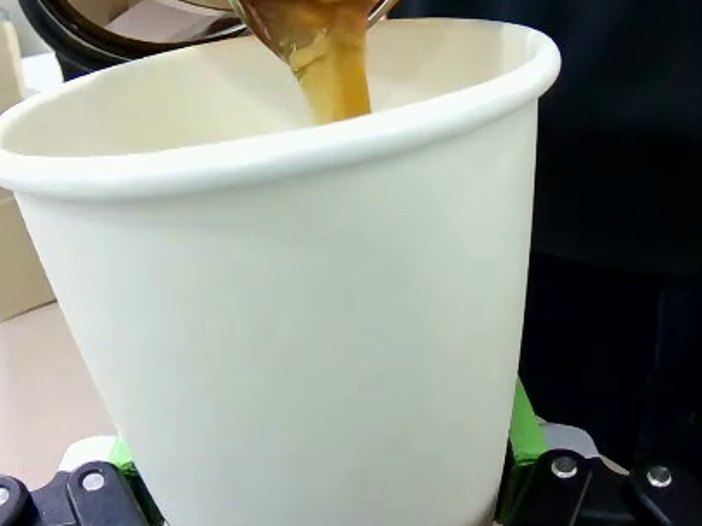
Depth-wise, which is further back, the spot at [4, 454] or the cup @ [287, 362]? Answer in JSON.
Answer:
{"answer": "spot at [4, 454]"}
